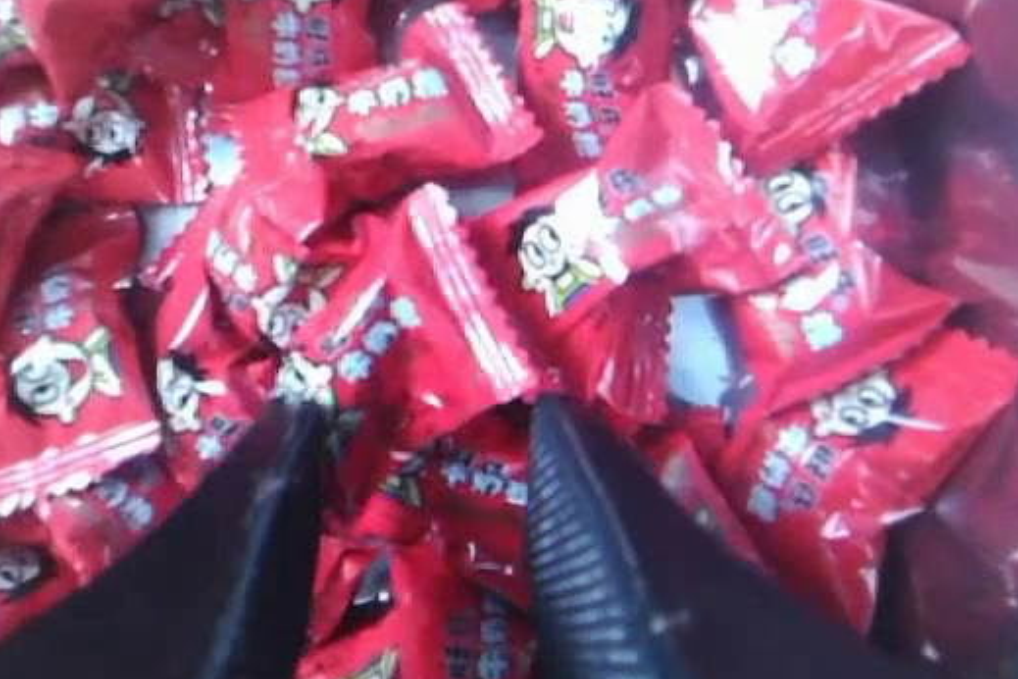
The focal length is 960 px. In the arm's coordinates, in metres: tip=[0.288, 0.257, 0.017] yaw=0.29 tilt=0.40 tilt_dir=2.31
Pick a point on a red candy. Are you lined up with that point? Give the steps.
Red candy: pixel (822, 473)
Going straight down, the gripper lands at: (432, 453)
Gap right in the picture ≈ 0.050 m
Gap up in the picture ≈ -0.001 m
Picture right, in the arm's axes = (cos(yaw), sin(yaw)) = (cos(0.29), sin(0.29)) = (0.958, 0.286)
Picture up, in the arm's axes = (-sin(yaw), cos(yaw)) = (-0.286, 0.958)
Move = gap right * picture right + gap up * picture up = 0.050 * (0.958, 0.286) + (-0.001) * (-0.286, 0.958) = (0.048, 0.013) m
New position = tip + move = (0.288, 0.257) + (0.048, 0.013) = (0.336, 0.270) m
Distance to move = sqrt(0.048^2 + 0.013^2) = 0.050 m
Lined up (within 0.02 m)? 0.050 >= 0.02, so no
